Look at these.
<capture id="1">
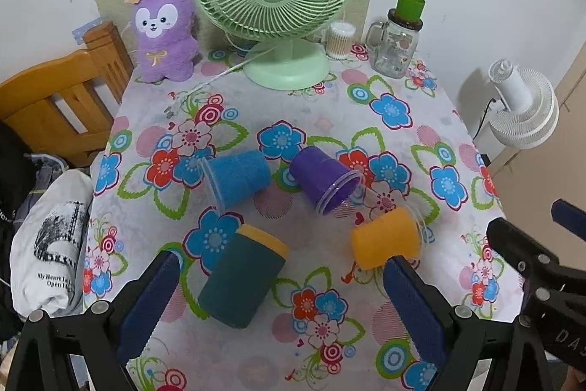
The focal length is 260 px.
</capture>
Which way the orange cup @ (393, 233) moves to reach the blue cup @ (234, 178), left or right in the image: left.
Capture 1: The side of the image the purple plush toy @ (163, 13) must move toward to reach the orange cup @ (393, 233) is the right.
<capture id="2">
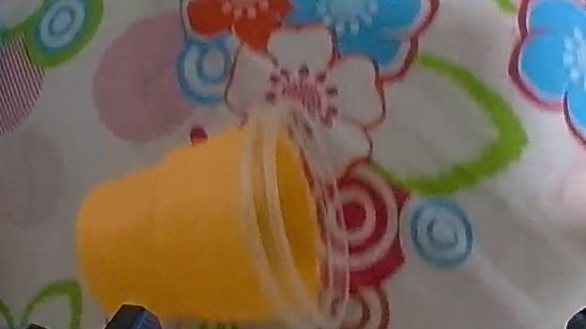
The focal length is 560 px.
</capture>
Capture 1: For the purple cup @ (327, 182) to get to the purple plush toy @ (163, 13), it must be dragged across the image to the left.
